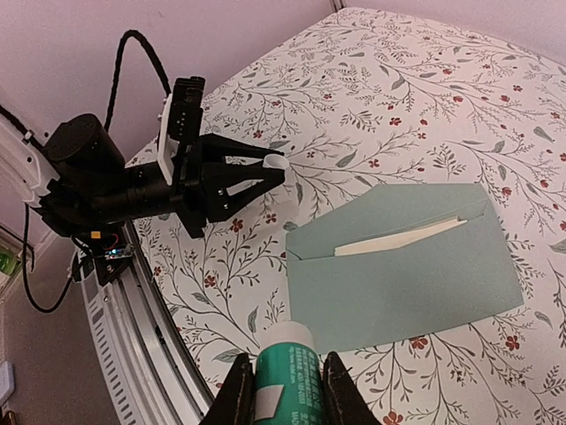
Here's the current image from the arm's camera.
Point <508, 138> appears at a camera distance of 296 millimeters.
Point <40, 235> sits 557 millimeters from the camera.
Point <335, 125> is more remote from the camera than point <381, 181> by 76 millimeters.
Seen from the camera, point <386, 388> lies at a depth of 215 millimeters.
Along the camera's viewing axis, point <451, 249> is 258 millimeters out.
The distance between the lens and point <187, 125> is 226 millimeters.
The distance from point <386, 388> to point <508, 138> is 318 millimeters.
